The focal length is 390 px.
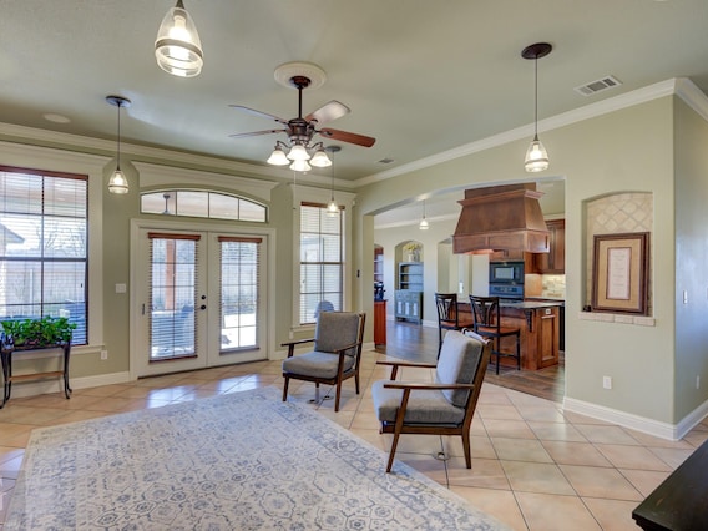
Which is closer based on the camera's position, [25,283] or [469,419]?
[469,419]

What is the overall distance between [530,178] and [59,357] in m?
5.61

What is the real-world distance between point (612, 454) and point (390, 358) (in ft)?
11.5

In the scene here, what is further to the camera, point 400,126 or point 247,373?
point 247,373

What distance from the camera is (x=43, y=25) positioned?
2.49m

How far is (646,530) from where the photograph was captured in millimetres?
1143

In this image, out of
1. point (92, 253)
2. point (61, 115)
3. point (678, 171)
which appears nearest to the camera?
point (678, 171)

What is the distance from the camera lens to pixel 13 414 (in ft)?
12.4

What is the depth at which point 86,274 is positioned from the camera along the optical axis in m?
4.63

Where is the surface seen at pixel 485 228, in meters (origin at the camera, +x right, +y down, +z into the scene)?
(1.95, -0.54, 5.80)

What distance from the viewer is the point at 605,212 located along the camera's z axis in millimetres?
3737

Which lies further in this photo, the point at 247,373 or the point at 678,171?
the point at 247,373

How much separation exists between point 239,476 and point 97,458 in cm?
114

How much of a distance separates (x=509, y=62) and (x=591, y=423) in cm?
318

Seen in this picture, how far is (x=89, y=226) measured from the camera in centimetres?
464

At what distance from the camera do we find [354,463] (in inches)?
111

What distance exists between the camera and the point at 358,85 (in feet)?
10.8

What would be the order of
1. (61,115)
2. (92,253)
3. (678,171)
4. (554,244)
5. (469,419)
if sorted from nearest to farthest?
1. (469,419)
2. (678,171)
3. (61,115)
4. (92,253)
5. (554,244)

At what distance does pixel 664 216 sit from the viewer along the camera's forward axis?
3249 mm

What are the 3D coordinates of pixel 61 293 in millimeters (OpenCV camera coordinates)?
(-3372, 324, 4517)

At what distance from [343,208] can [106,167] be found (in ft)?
11.4

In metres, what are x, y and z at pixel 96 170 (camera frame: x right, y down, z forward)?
(-3.09, -1.14, 4.70)

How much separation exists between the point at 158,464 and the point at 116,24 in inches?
117
